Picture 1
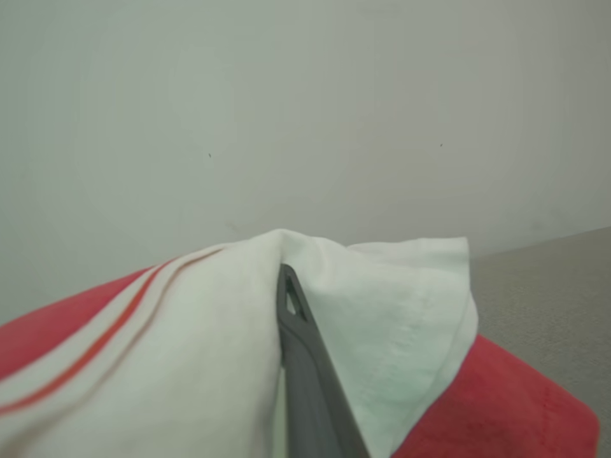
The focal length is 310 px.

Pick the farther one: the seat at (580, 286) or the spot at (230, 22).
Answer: the spot at (230, 22)
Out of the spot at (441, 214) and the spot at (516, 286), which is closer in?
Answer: the spot at (516, 286)
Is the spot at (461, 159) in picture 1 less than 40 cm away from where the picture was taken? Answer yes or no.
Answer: no
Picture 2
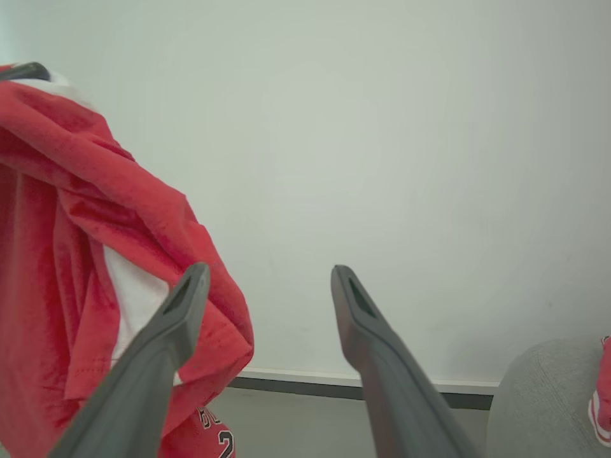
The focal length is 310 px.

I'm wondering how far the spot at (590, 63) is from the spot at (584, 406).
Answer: 49.1 cm
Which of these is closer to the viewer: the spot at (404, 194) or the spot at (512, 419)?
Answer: the spot at (512, 419)
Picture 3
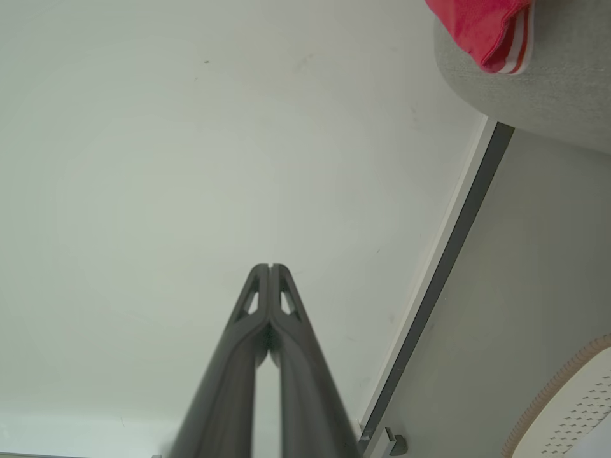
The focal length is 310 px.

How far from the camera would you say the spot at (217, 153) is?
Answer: 59.0 cm
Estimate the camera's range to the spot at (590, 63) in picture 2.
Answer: 50.3 cm
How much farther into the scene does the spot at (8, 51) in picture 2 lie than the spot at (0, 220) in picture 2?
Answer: 56.8 cm
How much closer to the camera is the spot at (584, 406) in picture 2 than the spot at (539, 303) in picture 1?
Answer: 7.9 cm
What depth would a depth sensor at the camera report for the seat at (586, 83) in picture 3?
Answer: 20.1 cm
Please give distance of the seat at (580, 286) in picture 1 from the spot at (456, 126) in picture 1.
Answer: 49.2 cm
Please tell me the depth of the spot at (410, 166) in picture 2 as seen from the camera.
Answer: 59.8 cm
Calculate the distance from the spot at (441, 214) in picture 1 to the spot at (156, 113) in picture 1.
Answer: 70.1 cm
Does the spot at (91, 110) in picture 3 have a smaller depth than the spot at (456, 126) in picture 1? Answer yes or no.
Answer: yes
